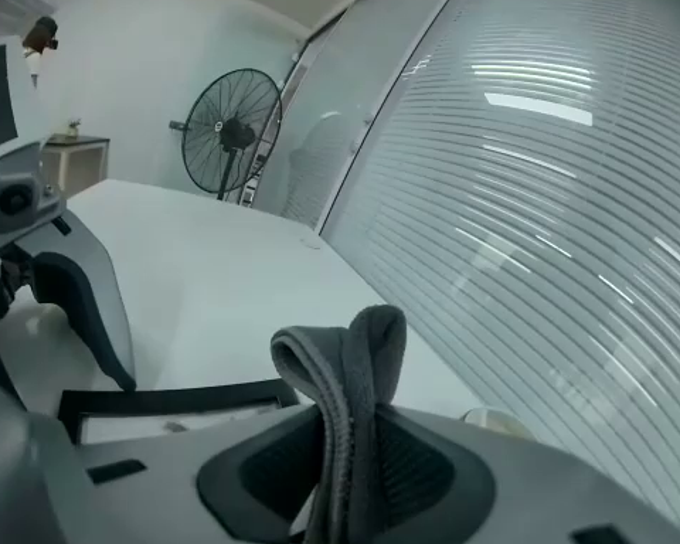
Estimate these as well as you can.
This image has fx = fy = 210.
Measure the point at column 325, row 286 to the point at column 483, row 221, straight line. Measure in cm. Return JSON.
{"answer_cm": 28.3}

Please determine how far apart the point at column 312, row 431 and the point at column 543, row 356 are. Measure in cm. Return JSON.
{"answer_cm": 31.7}

Any idea how far the point at column 455, row 322 is from the point at column 329, row 403? Measure in cm. Return JSON.
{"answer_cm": 30.2}

how far past the point at column 312, row 431 is the point at column 483, row 221, depth-wise
Measure in cm. Return JSON.
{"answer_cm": 23.0}

distance from camera to the point at column 405, row 179? Measure in cm. Return JSON.
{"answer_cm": 45.1}

Find out if the point at column 325, row 286 is farther than 15 centimetres from the camera
Return JSON.
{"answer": true}

